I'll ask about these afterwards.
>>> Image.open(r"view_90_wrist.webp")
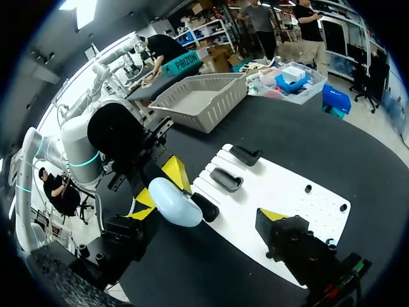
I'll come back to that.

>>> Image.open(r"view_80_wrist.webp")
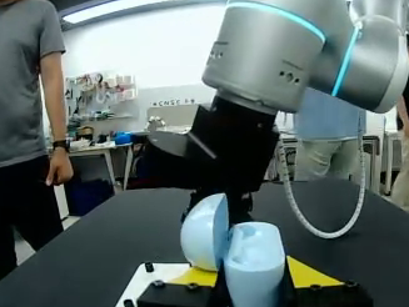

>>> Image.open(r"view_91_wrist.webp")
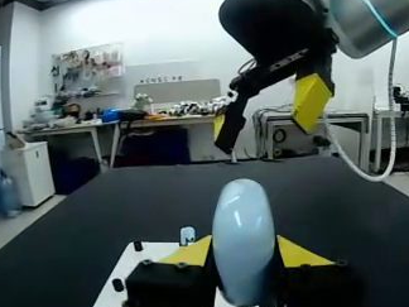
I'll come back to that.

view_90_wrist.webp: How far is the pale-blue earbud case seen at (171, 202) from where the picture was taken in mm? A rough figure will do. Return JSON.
{"estimate_mm": 96}

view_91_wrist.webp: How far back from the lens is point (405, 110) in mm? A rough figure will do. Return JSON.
{"estimate_mm": 2317}

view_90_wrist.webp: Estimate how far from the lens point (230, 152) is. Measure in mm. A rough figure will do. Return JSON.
{"estimate_mm": 258}

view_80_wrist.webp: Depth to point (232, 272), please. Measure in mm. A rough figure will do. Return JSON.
{"estimate_mm": 95}

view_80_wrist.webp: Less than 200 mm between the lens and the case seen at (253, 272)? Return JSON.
{"estimate": true}

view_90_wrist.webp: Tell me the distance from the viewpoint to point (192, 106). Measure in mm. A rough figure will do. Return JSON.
{"estimate_mm": 505}

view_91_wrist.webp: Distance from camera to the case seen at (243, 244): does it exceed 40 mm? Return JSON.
{"estimate": true}

